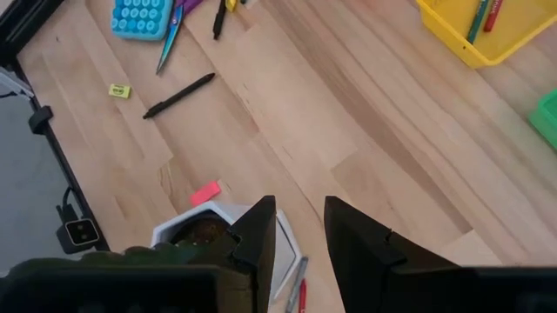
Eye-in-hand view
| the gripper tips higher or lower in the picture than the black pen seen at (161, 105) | lower |
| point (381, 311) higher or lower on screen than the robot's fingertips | lower |
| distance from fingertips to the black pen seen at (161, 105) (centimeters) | 41.4 |
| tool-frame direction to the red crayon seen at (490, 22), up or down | up |
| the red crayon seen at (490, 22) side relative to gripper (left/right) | right |
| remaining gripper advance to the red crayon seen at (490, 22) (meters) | 0.264 |
